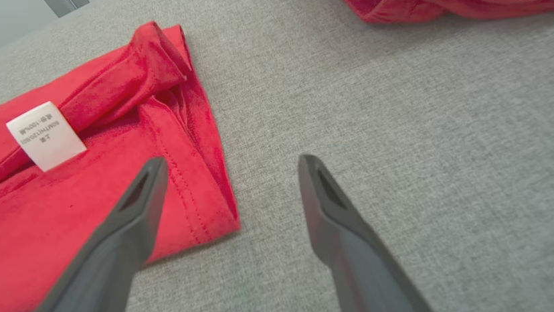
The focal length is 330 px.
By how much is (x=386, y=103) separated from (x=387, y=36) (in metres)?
0.047

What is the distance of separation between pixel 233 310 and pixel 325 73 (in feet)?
0.404

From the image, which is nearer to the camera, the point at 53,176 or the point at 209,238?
the point at 209,238

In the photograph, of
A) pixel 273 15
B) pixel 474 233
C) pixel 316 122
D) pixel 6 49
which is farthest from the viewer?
pixel 6 49

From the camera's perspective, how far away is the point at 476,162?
0.144 meters

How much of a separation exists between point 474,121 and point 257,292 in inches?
4.52

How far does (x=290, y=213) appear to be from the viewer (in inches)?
5.64

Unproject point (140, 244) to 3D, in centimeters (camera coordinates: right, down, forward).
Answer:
(-3.3, 2.2, 7.8)

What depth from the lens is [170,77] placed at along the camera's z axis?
6.23 inches

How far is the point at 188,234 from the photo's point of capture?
0.447ft

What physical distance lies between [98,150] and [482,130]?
182 mm

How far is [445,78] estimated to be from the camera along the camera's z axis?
0.166m

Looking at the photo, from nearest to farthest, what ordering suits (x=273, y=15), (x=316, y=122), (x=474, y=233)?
(x=474, y=233)
(x=316, y=122)
(x=273, y=15)

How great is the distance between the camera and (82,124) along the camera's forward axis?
164 mm

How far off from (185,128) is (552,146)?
0.500 ft

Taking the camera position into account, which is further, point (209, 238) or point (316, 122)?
point (316, 122)

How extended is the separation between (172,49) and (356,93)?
0.093 metres

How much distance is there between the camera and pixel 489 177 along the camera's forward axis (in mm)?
140

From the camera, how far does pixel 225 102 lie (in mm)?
182

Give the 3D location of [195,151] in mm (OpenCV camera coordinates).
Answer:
(-38, -2, 152)

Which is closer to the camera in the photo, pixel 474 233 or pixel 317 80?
pixel 474 233

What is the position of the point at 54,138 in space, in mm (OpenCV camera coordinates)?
(-118, -9, 157)

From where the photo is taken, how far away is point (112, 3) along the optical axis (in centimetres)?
30.4
